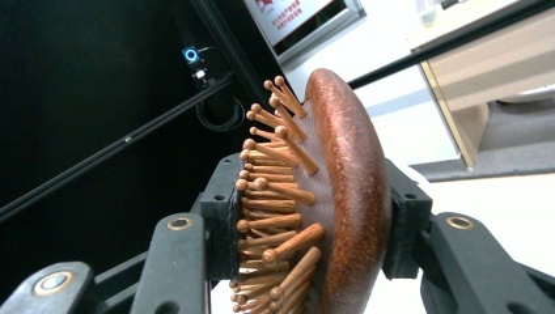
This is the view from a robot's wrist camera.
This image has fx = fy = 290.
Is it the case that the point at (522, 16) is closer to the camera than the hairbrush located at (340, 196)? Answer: nope
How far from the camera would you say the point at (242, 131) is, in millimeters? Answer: 1641 millimeters
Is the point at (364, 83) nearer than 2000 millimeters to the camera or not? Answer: yep
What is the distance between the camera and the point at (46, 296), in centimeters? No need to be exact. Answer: 6 centimeters
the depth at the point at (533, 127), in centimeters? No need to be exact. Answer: 141 centimeters
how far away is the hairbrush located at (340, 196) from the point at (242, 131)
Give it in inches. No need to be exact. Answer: 63 inches
